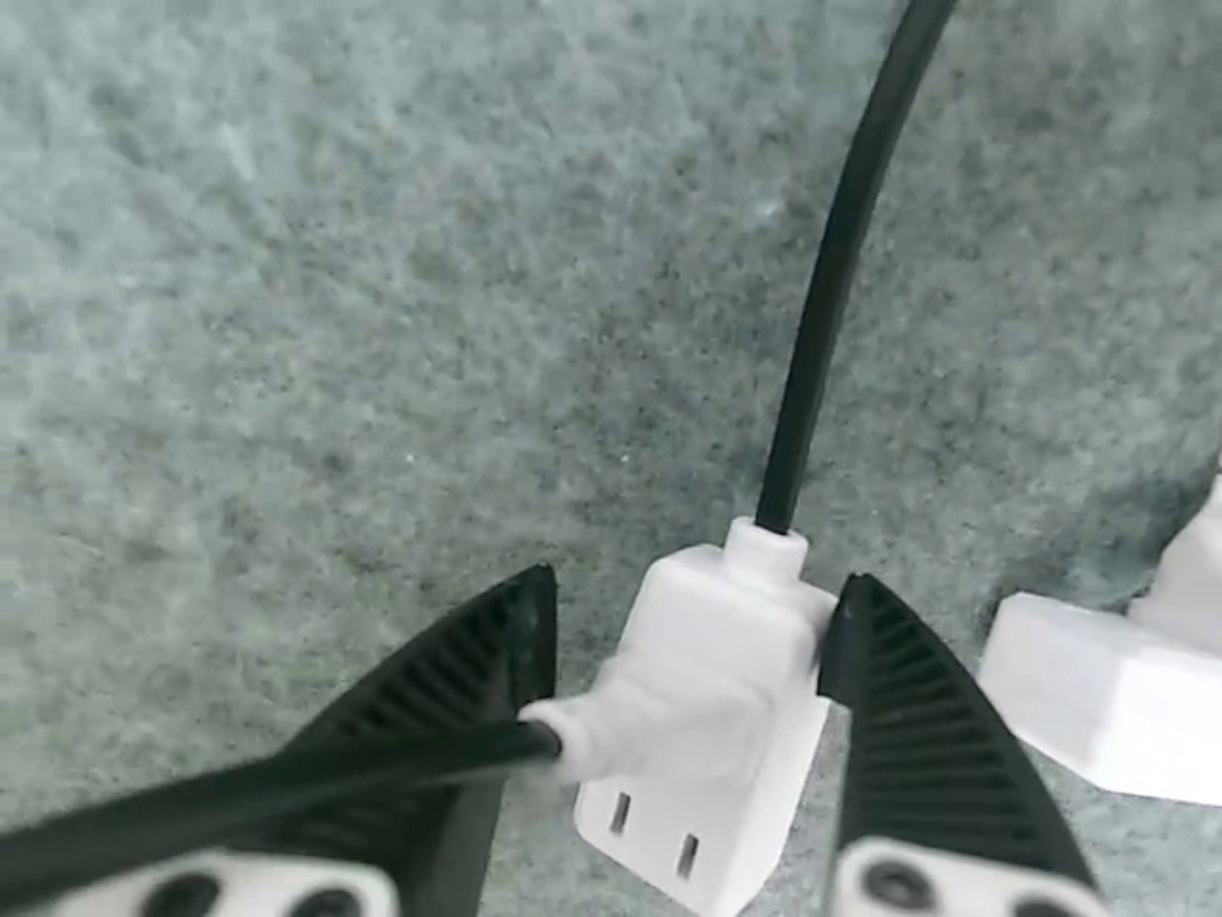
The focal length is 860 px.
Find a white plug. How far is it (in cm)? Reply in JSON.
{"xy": [690, 744], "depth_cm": 11.0}
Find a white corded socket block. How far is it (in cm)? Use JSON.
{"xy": [1114, 696], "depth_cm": 11.9}
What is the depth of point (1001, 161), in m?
0.125
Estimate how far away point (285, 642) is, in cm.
14.3
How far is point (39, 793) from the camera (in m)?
0.150
